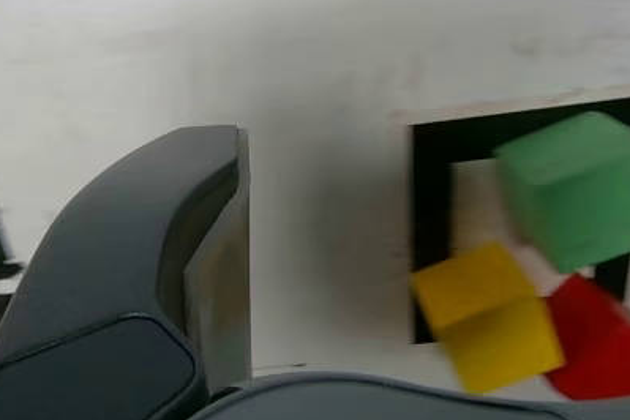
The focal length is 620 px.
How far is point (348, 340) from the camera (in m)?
0.283
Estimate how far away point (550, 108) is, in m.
0.238
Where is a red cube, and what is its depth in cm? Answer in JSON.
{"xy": [597, 340], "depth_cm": 23.8}
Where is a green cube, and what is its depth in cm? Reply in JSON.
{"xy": [581, 187], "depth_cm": 20.9}
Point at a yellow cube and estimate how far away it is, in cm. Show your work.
Location: (487, 319)
Endpoints: (460, 256), (517, 379)
Size in pixels = sqrt((517 - 460)**2 + (379 - 256)**2) = 136 px
True size ~ 5.3 cm
Depth = focal length * true size / size in pixels = 620 * 5.3 / 136 = 24.2 cm
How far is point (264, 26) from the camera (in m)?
0.224
